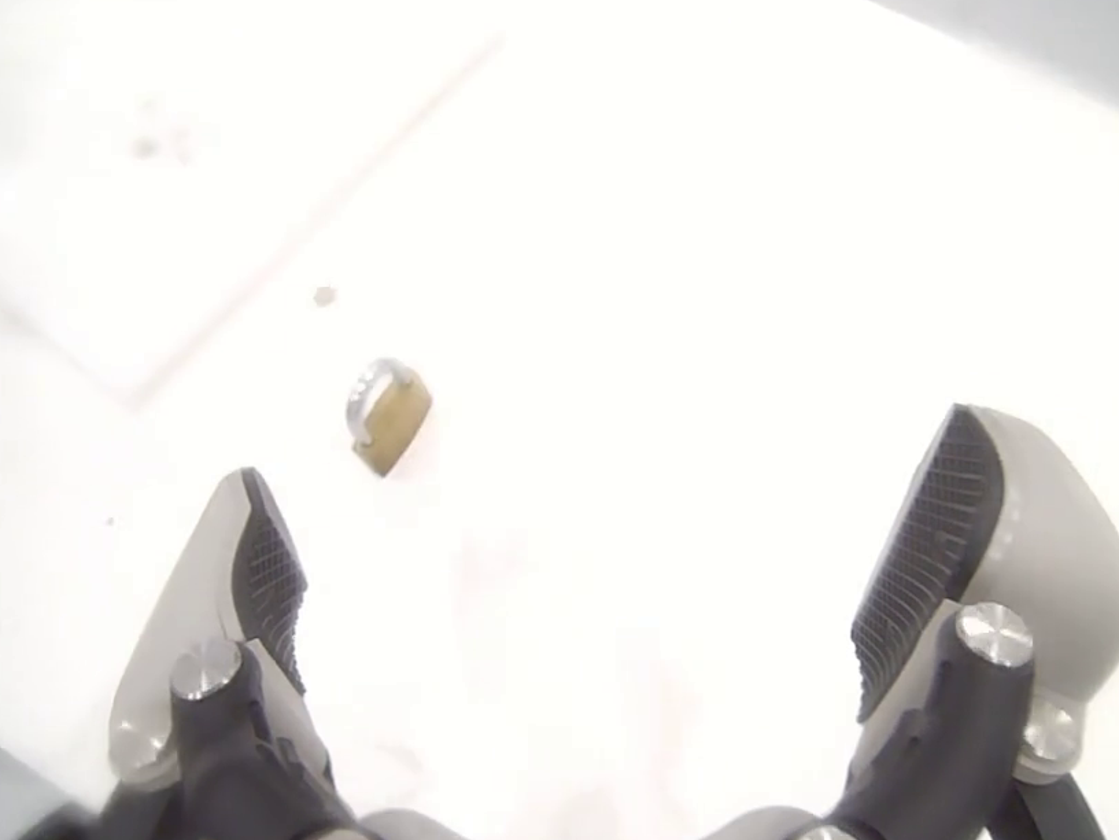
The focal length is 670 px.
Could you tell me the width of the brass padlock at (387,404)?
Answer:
about 3.4 cm
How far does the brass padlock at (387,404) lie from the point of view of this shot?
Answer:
about 28.4 cm
